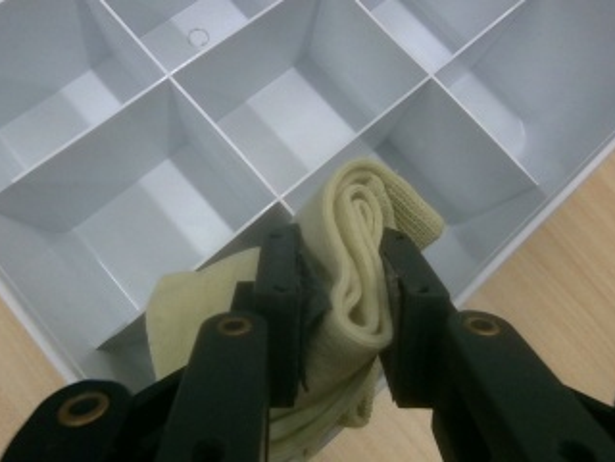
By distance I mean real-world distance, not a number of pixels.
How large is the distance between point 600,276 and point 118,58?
26.5cm

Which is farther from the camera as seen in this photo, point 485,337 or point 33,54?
point 33,54

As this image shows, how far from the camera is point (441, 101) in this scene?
16.6 cm

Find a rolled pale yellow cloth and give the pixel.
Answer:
(366, 226)

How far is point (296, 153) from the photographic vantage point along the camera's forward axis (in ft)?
0.673

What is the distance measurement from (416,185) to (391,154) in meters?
0.020

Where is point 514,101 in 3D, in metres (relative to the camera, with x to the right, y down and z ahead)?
(0.107, -0.067, 0.219)

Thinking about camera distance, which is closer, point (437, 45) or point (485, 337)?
point (485, 337)

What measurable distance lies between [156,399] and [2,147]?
0.601 ft

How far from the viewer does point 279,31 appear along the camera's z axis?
177 mm

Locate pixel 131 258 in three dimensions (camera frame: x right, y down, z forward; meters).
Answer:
(-0.079, 0.012, 0.185)

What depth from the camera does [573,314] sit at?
213 mm

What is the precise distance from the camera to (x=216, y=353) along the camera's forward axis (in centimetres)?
6.1

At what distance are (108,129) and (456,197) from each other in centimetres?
15.1

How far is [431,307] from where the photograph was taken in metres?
0.073

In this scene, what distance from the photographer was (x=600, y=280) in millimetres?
219

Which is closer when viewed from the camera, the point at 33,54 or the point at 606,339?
the point at 33,54

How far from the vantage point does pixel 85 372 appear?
10.7 cm
